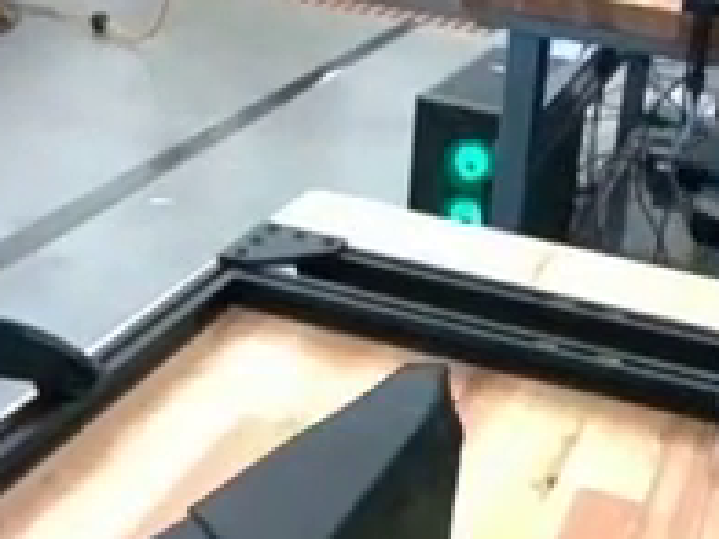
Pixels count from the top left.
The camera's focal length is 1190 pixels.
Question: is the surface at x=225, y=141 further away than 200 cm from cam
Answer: Yes

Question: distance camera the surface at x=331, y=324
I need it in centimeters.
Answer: Around 73.0 cm

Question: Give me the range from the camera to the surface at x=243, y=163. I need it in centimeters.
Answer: Around 320.9 cm

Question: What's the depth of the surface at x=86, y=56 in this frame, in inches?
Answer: Around 155.1 in

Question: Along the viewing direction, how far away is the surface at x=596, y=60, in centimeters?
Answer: Around 228.0 cm

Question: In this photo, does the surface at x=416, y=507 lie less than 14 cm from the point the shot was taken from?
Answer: Yes

